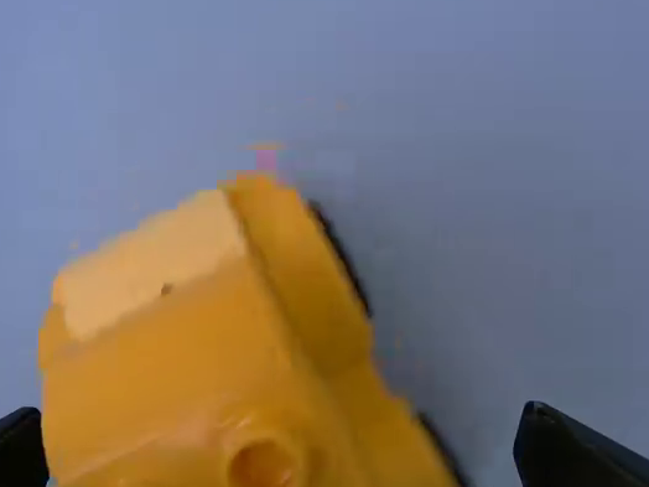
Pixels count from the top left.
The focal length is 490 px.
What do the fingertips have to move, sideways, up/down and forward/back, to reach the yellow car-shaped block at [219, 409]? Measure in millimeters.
8 millimetres left, 26 millimetres up and 21 millimetres back to reach the yellow car-shaped block at [219, 409].
